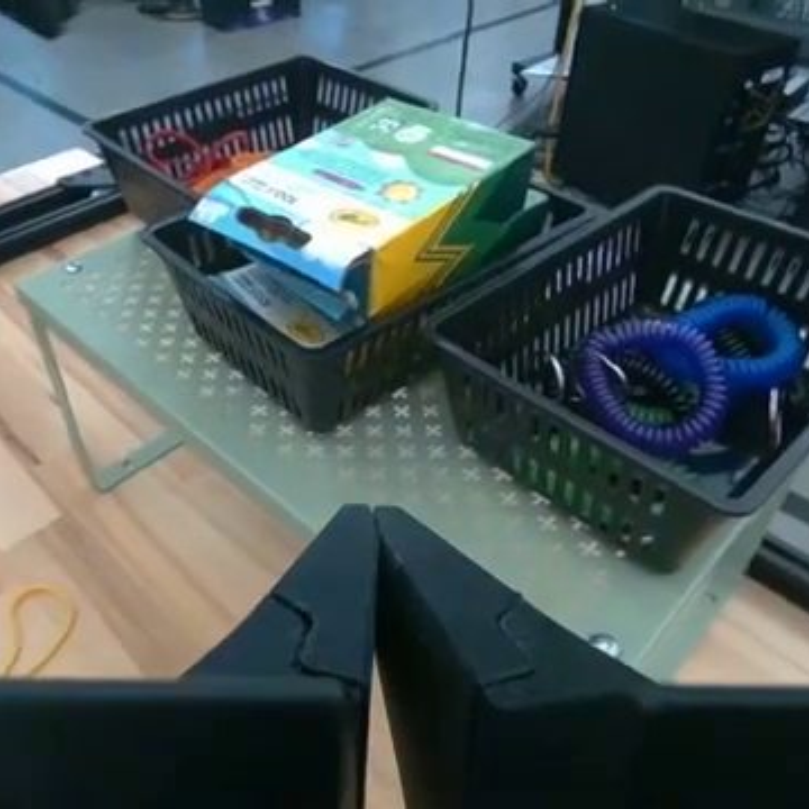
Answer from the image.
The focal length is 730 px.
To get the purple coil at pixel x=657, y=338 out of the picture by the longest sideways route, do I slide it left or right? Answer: Left
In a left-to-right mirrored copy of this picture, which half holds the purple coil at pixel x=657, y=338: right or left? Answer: Left
